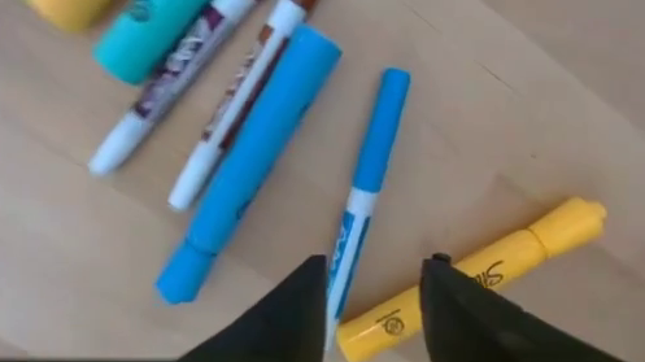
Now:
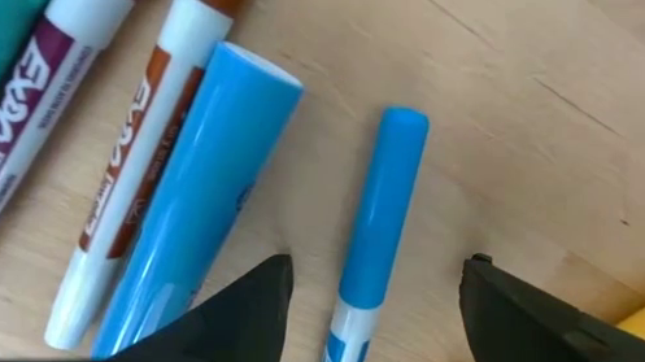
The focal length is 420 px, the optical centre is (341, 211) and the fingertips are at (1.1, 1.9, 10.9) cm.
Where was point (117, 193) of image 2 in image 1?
[232, 106]
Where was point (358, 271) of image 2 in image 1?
[365, 167]
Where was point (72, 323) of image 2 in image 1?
[189, 191]
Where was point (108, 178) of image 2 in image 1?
[227, 97]
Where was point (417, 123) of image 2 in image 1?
[403, 79]
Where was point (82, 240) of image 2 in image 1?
[205, 135]
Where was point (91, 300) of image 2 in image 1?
[203, 175]
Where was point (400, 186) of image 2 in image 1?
[392, 114]
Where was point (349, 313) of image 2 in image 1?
[359, 195]
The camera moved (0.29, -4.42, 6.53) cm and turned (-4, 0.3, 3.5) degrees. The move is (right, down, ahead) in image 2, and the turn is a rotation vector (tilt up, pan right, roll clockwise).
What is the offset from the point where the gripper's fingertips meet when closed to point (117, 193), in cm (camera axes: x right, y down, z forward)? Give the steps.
Same point in image 1: (232, 106)
Lens distortion: small
Corrected for the turn = (232, 106) rotated by (4, -0.3, -3.5) degrees = (220, 81)
Shift in y = 81 − 193 = -112 px
Pixels from centre = 81 − 211 = -130 px
Depth = (focal length × move down − pixels from centre × move ahead) / shift = (420 × (-4.42) − (-130) × 6.53) / (-112) = (-1856.4 − (-848.9)) / (-112) = -1007.5 / (-112) = 9.0 cm
Right of the camera = (x − centre x) × depth / focal length = (117 − 341) × 9.0 / 420 = -4.8 cm
Down from the camera = (y − centre y) × depth / focal length = (193 − 211) × 9.0 / 420 = -0.4 cm
From the fingertips = (right, down, depth) − fingertips = (-4.8, -0.4, 9.0) − (1.1, 1.9, 10.9) = (-5.9, -2.3, -1.9) cm
Between the fingers? no
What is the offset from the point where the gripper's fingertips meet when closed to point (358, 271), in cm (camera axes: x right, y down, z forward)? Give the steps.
Same point in image 1: (365, 167)
Lens distortion: small
Corrected for the turn = (365, 167) rotated by (4, -0.3, -3.5) degrees = (359, 136)
Shift in y = 136 − 271 = -135 px
Pixels from centre = 136 − 211 = -75 px
Depth = (focal length × move down − pixels from centre × move ahead) / shift = (420 × (-4.42) − (-75) × 6.53) / (-135) = (-1856.4 − (-489.75)) / (-135) = -1366.65 / (-135) = 10.1 cm
Right of the camera = (x − centre x) × depth / focal length = (358 − 341) × 10.1 / 420 = 0.4 cm
Down from the camera = (y − centre y) × depth / focal length = (271 − 211) × 10.1 / 420 = 1.4 cm
From the fingertips = (right, down, depth) − fingertips = (0.4, 1.4, 10.1) − (1.1, 1.9, 10.9) = (-0.7, -0.5, -0.8) cm
Between the fingers? yes
